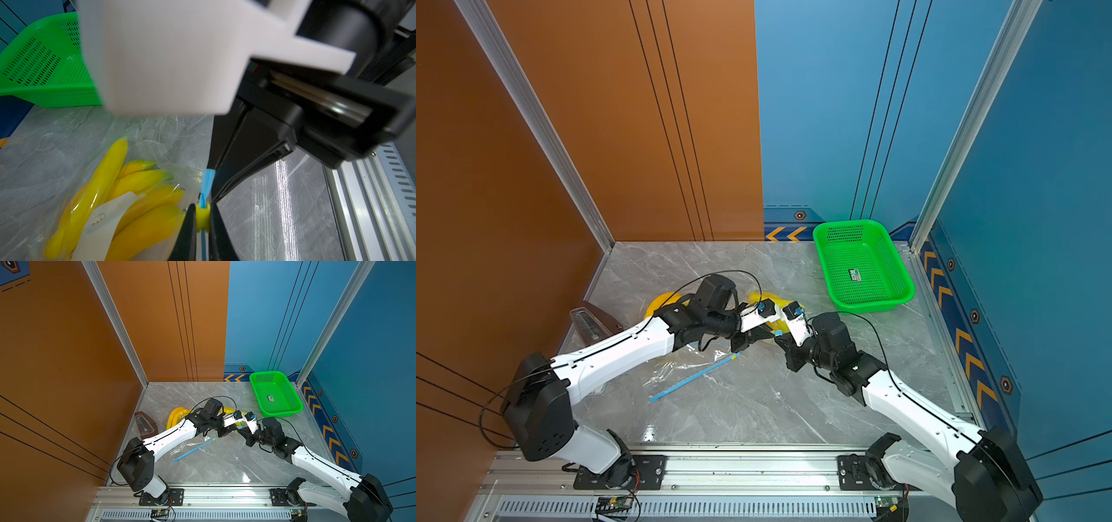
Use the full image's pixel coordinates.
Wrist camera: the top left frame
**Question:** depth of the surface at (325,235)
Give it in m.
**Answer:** 0.23 m

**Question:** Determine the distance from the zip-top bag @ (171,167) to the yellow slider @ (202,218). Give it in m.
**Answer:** 0.22 m

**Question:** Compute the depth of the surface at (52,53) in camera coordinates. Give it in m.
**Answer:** 0.43 m

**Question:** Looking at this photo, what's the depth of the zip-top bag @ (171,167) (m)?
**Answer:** 0.29 m

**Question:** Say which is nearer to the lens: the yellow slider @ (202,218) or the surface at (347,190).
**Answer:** The yellow slider @ (202,218)

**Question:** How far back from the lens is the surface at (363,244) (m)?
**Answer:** 0.22 m

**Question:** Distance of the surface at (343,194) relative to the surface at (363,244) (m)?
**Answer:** 0.06 m

